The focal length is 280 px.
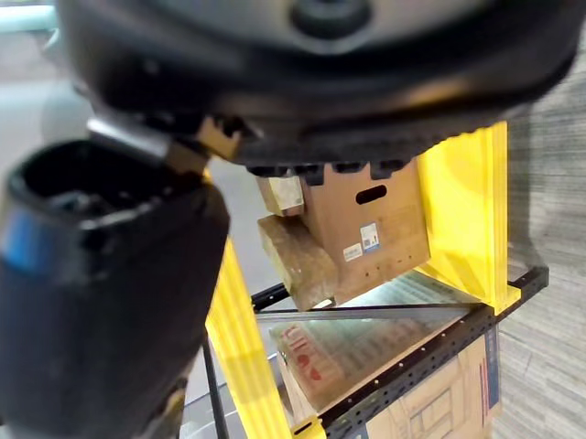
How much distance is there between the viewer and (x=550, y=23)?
5.0 cm

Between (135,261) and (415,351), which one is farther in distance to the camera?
(415,351)

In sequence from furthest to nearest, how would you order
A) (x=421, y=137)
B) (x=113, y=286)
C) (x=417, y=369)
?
(x=417, y=369) → (x=421, y=137) → (x=113, y=286)

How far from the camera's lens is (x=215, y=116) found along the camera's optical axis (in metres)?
0.050

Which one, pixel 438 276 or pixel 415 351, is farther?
pixel 438 276

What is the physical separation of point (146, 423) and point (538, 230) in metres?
0.887

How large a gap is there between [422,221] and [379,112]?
0.682m

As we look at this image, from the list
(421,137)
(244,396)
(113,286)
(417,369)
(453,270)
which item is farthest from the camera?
(453,270)

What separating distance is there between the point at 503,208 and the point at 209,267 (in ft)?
2.138

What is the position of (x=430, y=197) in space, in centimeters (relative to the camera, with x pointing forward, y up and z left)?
(66.1, 6.7, -31.3)

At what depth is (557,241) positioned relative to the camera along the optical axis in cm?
65.7

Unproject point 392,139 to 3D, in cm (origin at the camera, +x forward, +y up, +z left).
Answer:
(7.2, 2.2, -2.4)

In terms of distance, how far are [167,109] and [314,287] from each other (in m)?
0.526

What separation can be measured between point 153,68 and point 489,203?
65.0cm

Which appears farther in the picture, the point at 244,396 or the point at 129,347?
the point at 244,396

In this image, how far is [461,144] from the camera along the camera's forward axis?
559 mm

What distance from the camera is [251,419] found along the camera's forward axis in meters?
0.358

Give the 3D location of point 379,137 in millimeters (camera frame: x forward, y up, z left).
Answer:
(70, 22, -20)

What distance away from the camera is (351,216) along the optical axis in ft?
1.902

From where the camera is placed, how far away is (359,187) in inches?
22.59

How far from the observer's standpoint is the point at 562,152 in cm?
59.2

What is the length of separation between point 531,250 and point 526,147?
0.868ft

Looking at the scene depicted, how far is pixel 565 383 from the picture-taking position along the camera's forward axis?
2.431ft
